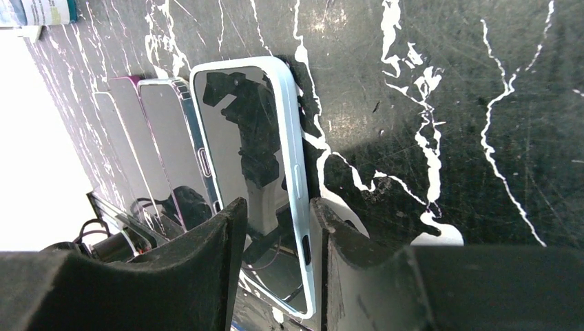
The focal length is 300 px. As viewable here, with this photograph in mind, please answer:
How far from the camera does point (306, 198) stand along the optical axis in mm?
152

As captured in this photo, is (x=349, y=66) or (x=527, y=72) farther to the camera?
(x=349, y=66)

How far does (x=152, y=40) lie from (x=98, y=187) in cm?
52.8

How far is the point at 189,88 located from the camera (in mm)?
190

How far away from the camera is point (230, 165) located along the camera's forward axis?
0.599 feet

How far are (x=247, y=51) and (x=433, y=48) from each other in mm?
89

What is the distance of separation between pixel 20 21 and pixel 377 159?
36.1 cm

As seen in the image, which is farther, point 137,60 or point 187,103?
point 137,60

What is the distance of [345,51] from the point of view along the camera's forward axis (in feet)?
0.359

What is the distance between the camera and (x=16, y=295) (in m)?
0.030

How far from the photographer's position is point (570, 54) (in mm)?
69

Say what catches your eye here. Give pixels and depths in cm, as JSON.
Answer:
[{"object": "light-blue phone", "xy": [255, 173], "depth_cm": 16.6}]

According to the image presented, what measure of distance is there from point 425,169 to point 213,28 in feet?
0.419

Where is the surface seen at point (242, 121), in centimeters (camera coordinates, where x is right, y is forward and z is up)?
(-2.6, 15.6, 2.4)

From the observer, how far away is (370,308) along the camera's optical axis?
5.2cm

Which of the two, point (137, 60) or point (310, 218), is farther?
point (137, 60)

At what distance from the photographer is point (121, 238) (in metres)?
0.496

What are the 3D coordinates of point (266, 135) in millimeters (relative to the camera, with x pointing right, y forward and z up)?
(-13, 145, 16)
